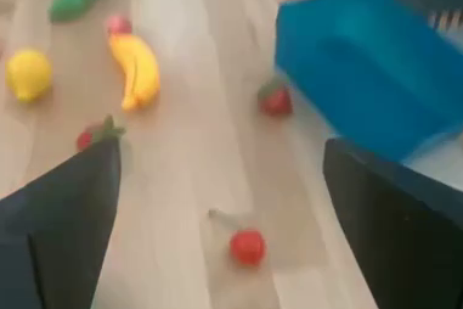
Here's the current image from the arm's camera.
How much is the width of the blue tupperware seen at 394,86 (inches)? about 7.4 inches
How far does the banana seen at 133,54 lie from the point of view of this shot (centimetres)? about 40.2 centimetres
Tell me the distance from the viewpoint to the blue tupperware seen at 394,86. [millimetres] about 427 millimetres
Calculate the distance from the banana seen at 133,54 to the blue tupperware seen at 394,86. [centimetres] about 28.4 centimetres
